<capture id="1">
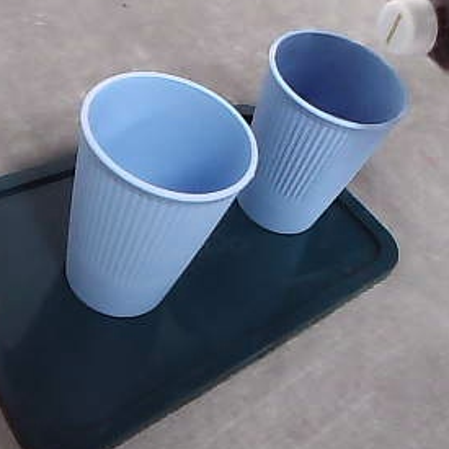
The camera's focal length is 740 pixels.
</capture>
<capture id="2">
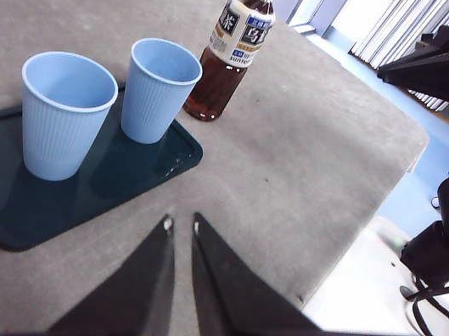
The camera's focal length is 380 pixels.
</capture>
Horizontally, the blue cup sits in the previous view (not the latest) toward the right.
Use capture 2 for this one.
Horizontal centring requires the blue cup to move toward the right.
